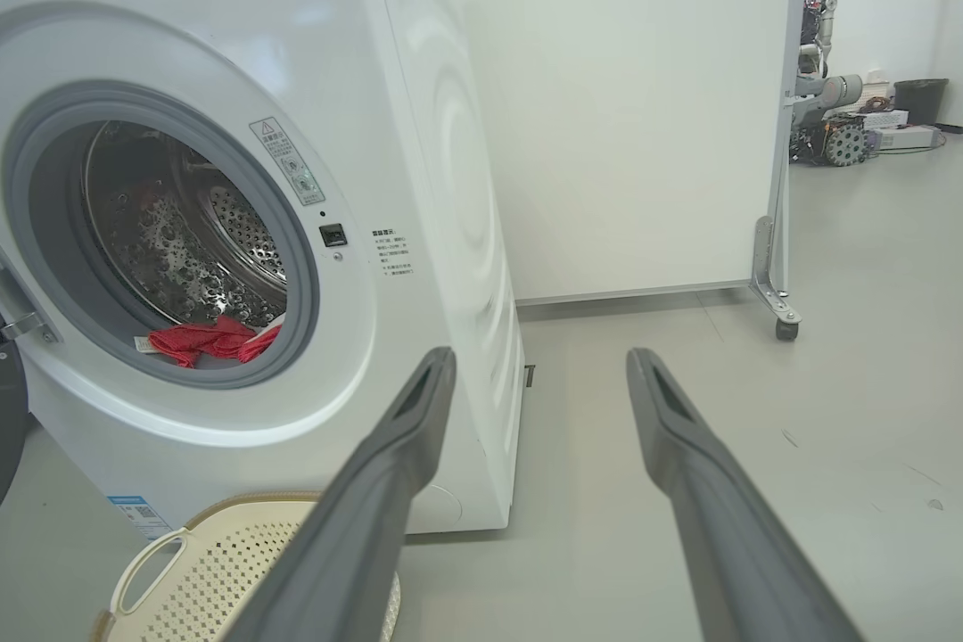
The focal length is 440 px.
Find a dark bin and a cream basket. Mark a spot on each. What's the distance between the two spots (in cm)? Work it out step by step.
Dark bin: at (922, 97), depth ≈ 204.3 cm
Cream basket: at (211, 570), depth ≈ 55.7 cm
Offset in the image plane ≈ 281.5 cm
Depth offset = 204.3 - 55.7 = 148.6 cm
Straight-line distance = √(offset in the image plane² + depth offset²) = √(281.5² + 148.6²) = 318.3 cm
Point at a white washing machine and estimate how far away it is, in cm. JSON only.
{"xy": [436, 178], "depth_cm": 44.0}
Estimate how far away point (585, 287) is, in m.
1.04
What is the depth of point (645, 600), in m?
0.53
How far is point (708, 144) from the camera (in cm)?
86.4
